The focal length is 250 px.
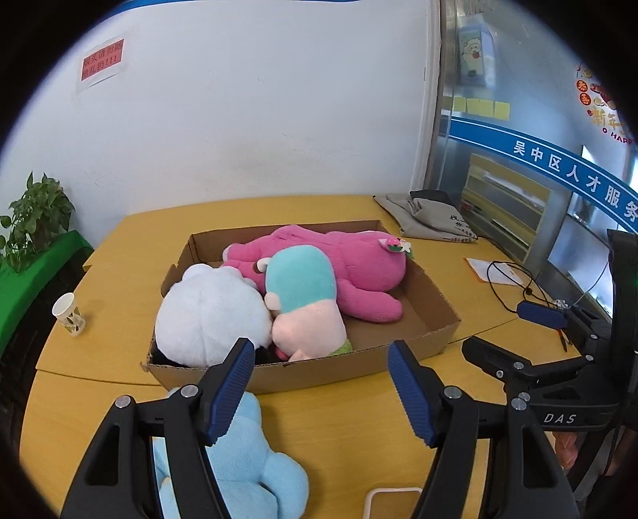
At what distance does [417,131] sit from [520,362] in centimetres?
102.1

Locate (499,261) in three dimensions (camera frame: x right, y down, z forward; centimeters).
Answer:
(54.7, -4.0, 60.7)

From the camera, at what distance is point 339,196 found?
2.978 feet

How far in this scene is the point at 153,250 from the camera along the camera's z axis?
22.27 inches

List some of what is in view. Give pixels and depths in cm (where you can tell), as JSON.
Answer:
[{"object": "pink plush", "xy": [351, 264], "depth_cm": 40.6}, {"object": "teal-and-pink plush", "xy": [307, 296], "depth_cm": 30.0}, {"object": "paper cup", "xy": [69, 313]}, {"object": "white plush", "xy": [207, 311], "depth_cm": 24.5}, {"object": "shallow cardboard box", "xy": [435, 331]}, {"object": "light blue plush", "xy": [247, 463], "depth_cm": 16.4}]

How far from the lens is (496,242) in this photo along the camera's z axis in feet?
2.31

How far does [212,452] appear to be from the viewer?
15.5 cm

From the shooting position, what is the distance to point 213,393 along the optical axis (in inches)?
2.92

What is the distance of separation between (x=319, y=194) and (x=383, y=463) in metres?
0.90

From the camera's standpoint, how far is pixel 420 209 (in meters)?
0.74

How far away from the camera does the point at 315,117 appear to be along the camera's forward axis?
75.0 centimetres

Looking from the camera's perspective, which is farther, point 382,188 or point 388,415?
point 382,188

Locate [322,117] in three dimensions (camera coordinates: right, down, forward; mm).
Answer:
(13, -556, 754)

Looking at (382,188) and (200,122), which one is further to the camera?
(382,188)

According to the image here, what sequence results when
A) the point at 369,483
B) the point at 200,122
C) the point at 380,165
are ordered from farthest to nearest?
1. the point at 380,165
2. the point at 200,122
3. the point at 369,483

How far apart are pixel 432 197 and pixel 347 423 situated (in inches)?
34.22

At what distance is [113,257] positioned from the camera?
0.53m

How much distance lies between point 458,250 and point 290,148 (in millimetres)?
659
